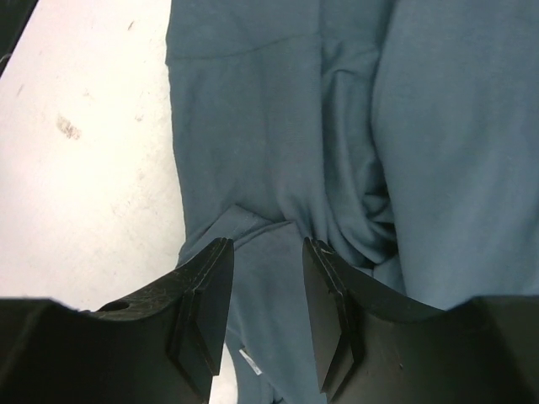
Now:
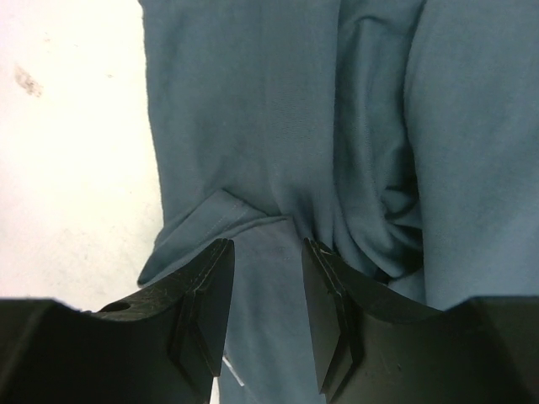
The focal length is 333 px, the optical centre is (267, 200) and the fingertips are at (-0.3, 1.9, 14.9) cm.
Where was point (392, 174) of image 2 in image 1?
[368, 183]
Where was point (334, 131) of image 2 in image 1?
[323, 154]
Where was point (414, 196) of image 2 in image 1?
[386, 198]
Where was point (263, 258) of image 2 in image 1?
[272, 258]
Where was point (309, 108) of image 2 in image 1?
[303, 135]
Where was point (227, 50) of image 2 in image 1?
[235, 96]
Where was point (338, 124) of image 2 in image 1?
[325, 148]
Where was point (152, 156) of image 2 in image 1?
[175, 182]
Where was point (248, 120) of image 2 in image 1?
[254, 149]
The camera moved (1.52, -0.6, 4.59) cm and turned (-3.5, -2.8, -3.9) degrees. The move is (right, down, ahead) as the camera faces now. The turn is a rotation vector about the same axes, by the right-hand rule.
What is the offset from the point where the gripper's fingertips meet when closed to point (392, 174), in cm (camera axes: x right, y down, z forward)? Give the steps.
Same point in image 1: (368, 183)
Lens distortion: small
Without the rotation = (368, 183) rotated by (3.5, 2.8, 3.9) degrees = (388, 170)
Shift in x = 388 - 392 = -4 px, too small to triangulate
Depth by eye ~ 16.4 cm
Right of the camera = (x - centre x) * depth / focal length = (392 - 267) * 16.4 / 333 = 6.2 cm
Down from the camera = (y - centre y) * depth / focal length = (174 - 200) * 16.4 / 333 = -1.3 cm
From the fingertips = (right, down, depth) - fingertips = (6.2, -1.3, 16.4) - (-0.3, 1.9, 14.9) = (6.5, -3.2, 1.5) cm
Between the fingers? no
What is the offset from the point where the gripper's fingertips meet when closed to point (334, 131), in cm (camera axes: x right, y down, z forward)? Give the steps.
Same point in image 1: (323, 154)
Lens distortion: small
Without the rotation = (323, 154) rotated by (3.5, 2.8, 3.9) degrees = (344, 137)
Shift in x = 344 - 334 = 10 px
Pixels from centre = 344 - 267 = 77 px
Depth = (focal length * move right - pixels from centre * move ahead) / shift = (333 * 1.52 - 77 * 4.59) / 10 = (506.16 - 353.43) / 10 = 152.73 / 10 = 15.3 cm
Right of the camera = (x - centre x) * depth / focal length = (334 - 267) * 15.3 / 333 = 3.1 cm
Down from the camera = (y - centre y) * depth / focal length = (131 - 200) * 15.3 / 333 = -3.2 cm
From the fingertips = (right, down, depth) - fingertips = (3.1, -3.2, 15.3) - (-0.3, 1.9, 14.9) = (3.4, -5.1, 0.4) cm
Between the fingers? no
